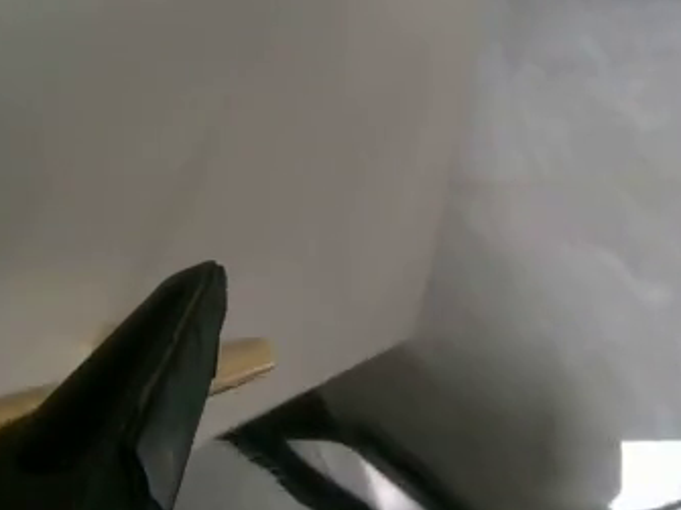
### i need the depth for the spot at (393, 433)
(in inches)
29.5 in

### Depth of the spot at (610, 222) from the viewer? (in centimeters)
67.2 cm

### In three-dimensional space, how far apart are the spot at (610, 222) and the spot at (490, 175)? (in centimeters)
13.6 cm

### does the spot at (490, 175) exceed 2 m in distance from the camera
nope

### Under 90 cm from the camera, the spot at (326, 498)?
yep

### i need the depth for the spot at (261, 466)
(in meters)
0.522 m

